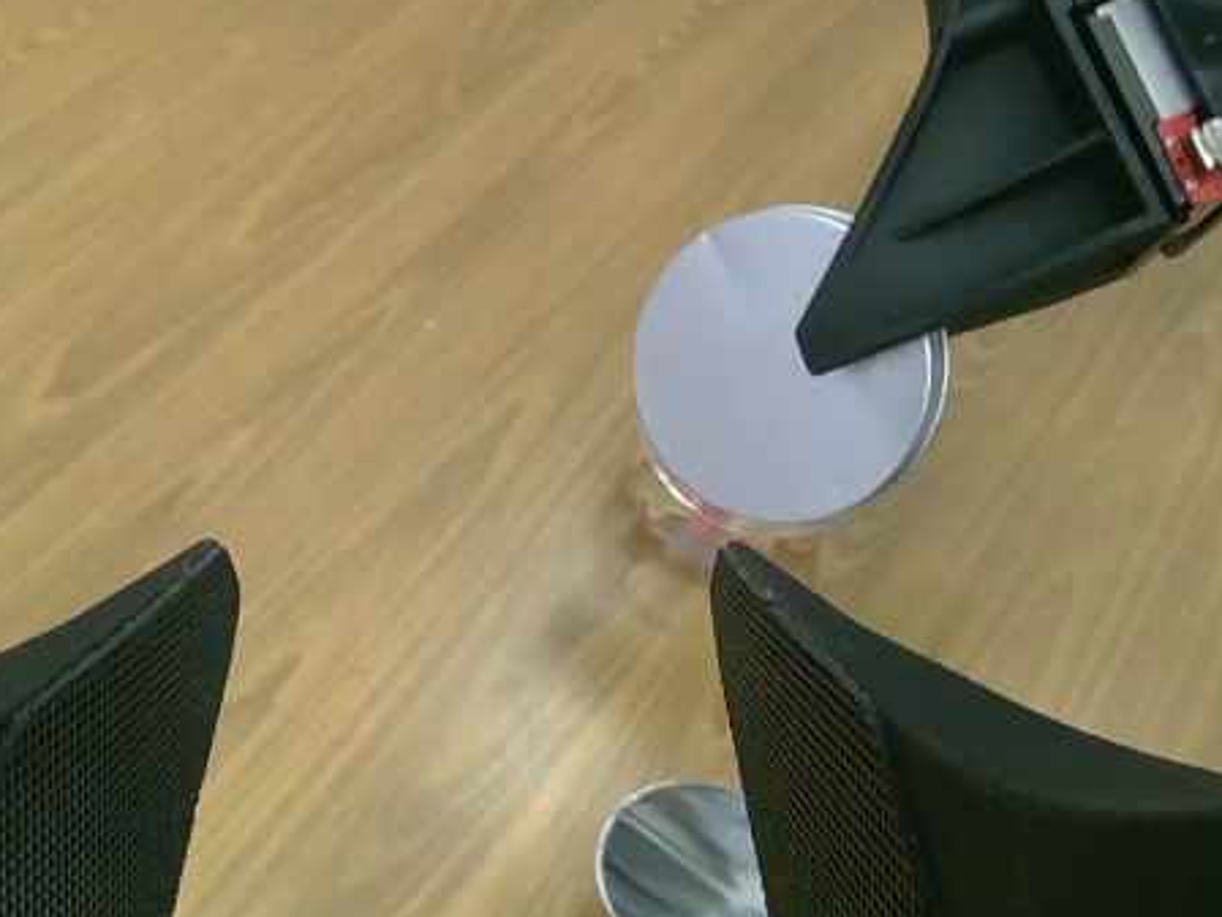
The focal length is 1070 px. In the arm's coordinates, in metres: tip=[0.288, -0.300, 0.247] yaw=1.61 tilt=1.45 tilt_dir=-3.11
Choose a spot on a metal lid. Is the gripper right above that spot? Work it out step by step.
Metal lid: pixel (774, 444)
Spot straight below the gripper: (453, 881)
Error right in the image ≈ 0.079 m
Error up in the image ≈ 0.082 m
Image right, in the arm's axes = (cos(yaw), sin(yaw)) = (cos(1.61), sin(1.61)) = (-0.039, 0.999)
Image up, in the arm's axes = (-sin(yaw), cos(yaw)) = (-0.999, -0.039)
Move = error right × image right + error up × image up = 0.079 × (-0.039, 0.999) + 0.082 × (-0.999, -0.039) = (-0.085, 0.076) m
Goal = tip + move = (0.288, -0.300) + (-0.085, 0.076) = (0.203, -0.224) m
Distance to move = √((-0.085)² + 0.076²) = 0.114 m
Lined up (within 0.02 m)? 0.114 ≥ 0.02, so no
